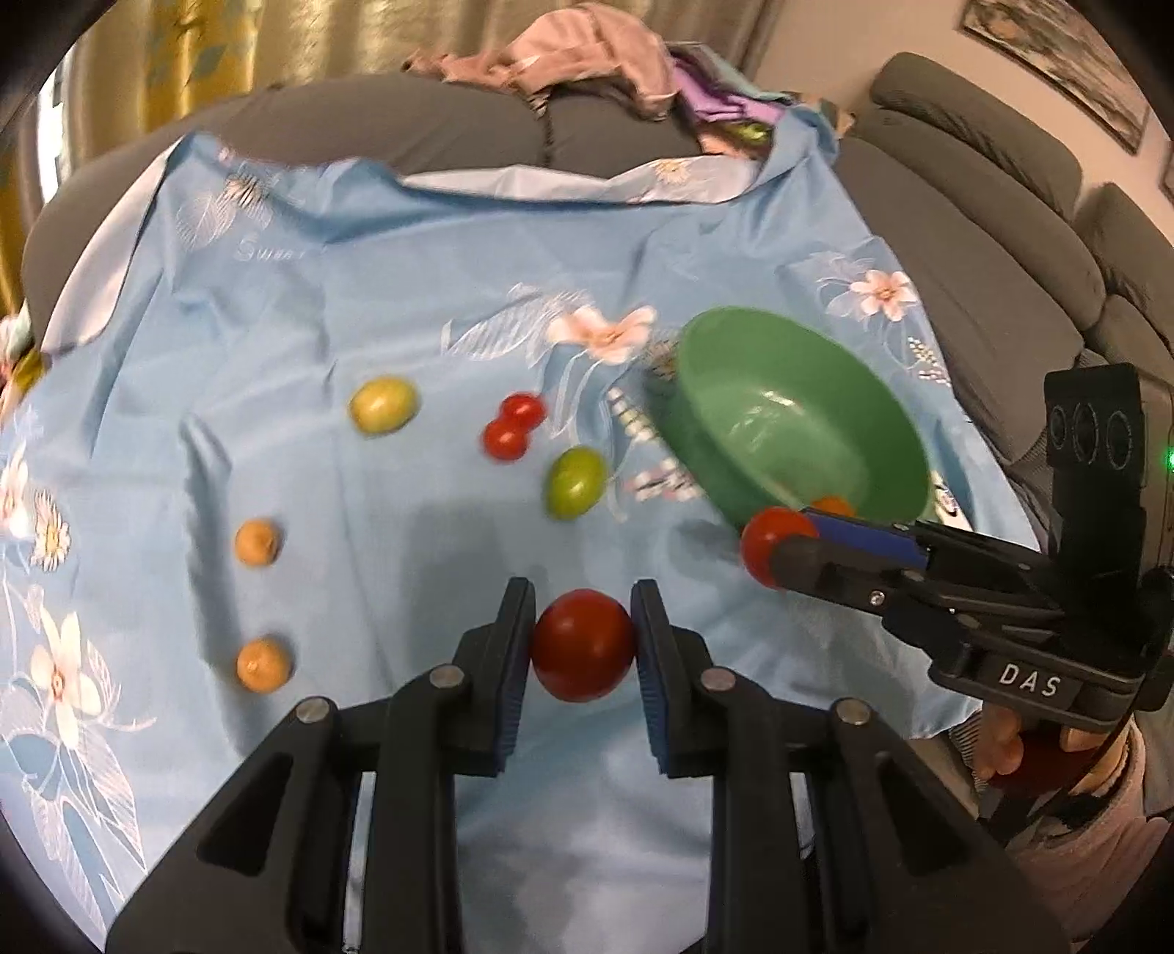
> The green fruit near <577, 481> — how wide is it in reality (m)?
about 0.032 m
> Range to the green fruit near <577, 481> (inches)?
about 9.9 in
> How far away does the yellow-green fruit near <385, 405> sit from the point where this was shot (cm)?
about 25.8 cm
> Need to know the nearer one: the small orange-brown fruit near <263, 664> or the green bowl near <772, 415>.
the small orange-brown fruit
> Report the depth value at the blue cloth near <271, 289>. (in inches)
about 12.3 in
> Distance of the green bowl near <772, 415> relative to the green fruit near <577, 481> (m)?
about 0.201 m
